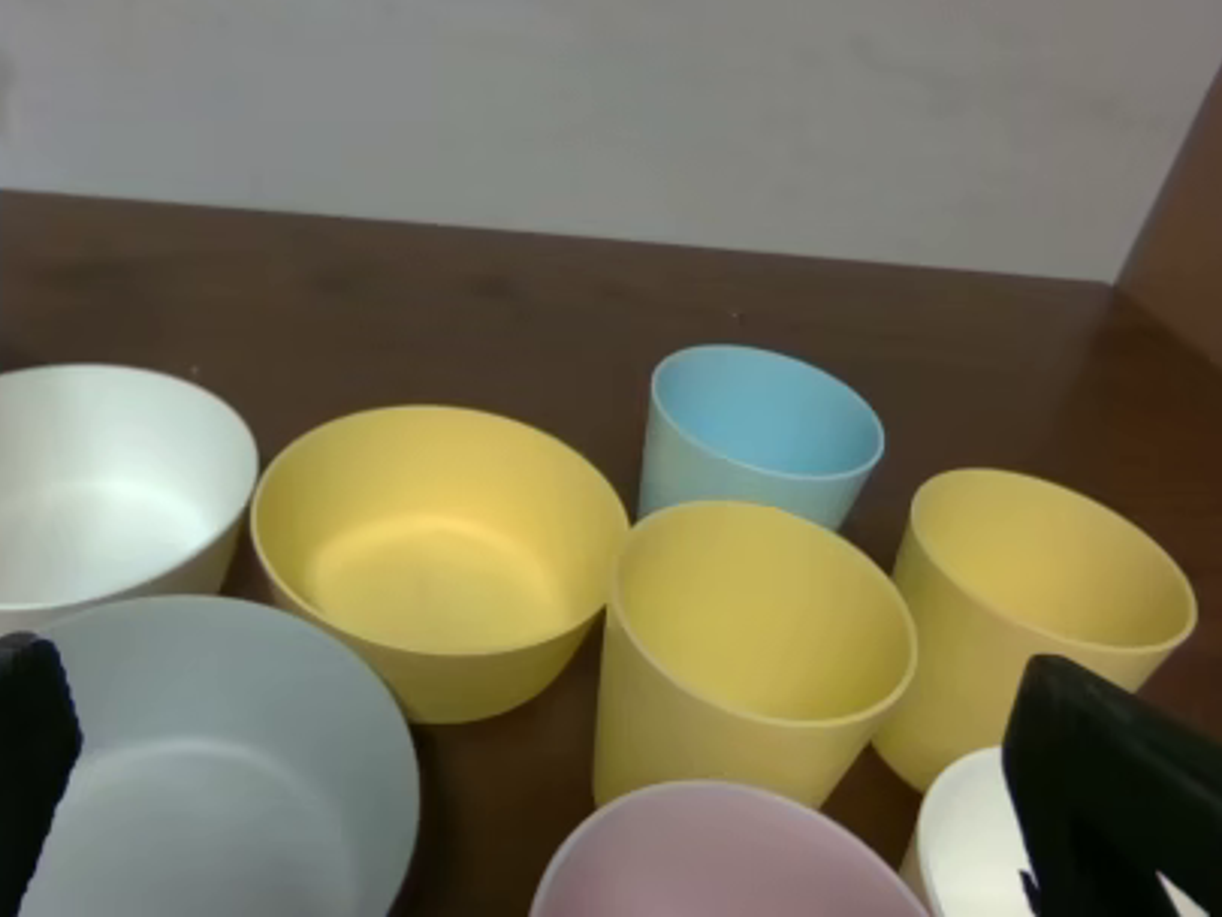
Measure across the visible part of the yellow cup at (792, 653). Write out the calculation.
True size ≈ 7.4 cm
Endpoints: (606, 650), (917, 655)
Size in pixels = √((917 − 606)² + (655 − 650)²) = 311 px
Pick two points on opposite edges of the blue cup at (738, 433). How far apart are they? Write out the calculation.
True size ≈ 7.6 cm
Endpoints: (648, 426), (883, 445)
Size in pixels = √((883 − 648)² + (445 − 426)²) = 236 px
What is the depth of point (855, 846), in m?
0.185
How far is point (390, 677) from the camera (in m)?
0.270
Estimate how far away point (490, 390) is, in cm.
46.1
